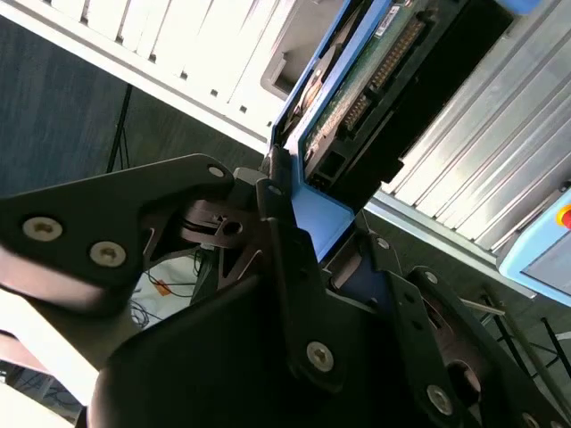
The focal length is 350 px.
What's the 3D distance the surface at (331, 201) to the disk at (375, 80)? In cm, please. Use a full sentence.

The straight-line distance between the surface at (331, 201) and the disk at (375, 80) is 4.3 cm.

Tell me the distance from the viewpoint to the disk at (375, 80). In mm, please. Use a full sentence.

The camera is separated from the disk at (375, 80) by 111 mm.

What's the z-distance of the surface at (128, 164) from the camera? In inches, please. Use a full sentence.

The surface at (128, 164) lies at roughly 52.1 in from the camera.

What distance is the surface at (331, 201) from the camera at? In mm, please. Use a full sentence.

Relative to the camera, the surface at (331, 201) sits at a depth of 127 mm.

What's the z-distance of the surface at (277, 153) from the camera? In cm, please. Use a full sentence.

The z-distance from the camera to the surface at (277, 153) is 15.5 cm.

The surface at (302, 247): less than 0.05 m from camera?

No

